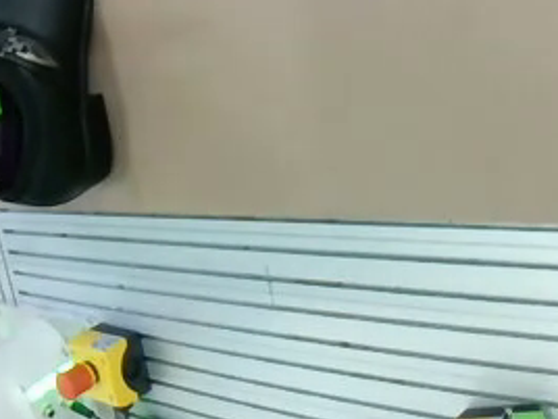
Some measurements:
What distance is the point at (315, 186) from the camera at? About 484 millimeters from the camera.
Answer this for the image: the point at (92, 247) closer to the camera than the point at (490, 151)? No.
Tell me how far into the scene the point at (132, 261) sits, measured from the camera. It's roughly 850 millimeters from the lens.
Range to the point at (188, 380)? About 853 millimeters from the camera.
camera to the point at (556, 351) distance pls Somewhere near 564 millimeters.
